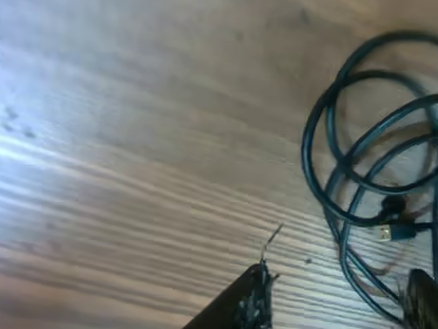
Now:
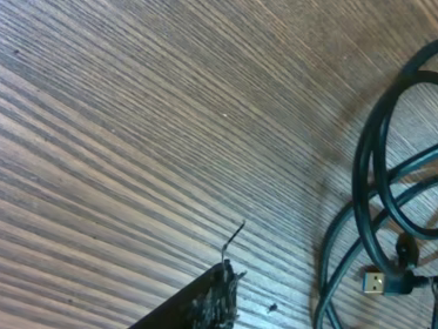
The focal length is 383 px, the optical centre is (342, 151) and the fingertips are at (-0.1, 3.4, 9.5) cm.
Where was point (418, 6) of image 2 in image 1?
[341, 22]
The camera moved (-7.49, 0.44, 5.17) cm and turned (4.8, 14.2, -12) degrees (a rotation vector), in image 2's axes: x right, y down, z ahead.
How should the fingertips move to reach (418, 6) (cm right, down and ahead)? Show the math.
Match in image 1: (341, 22)
Lens distortion: small
Without the rotation = (341, 22) rotated by (-4.8, -14.2, 12) degrees = (270, 47)
Shift in x = 270 − 418 = -148 px
Pixels from centre = 270 − 342 = -72 px
Depth = (focal length × move right − pixels from centre × move ahead) ÷ shift = (383 × (-7.49) − (-72) × 5.17) ÷ (-148) = (-2868.67 − (-372.24)) ÷ (-148) = -2496.43 ÷ (-148) = 16.9 cm
Right of the camera = (x − centre x) × depth ÷ focal length = (418 − 342) × 16.9 ÷ 383 = 3.4 cm
Down from the camera = (y − centre y) × depth ÷ focal length = (6 − 151) × 16.9 ÷ 383 = -6.4 cm
From the fingertips = (right, down, depth) − fingertips = (3.4, -6.4, 16.9) − (-0.1, 3.4, 9.5) = (3.5, -9.8, 7.4) cm
Would the fingertips close on that exact spot? no
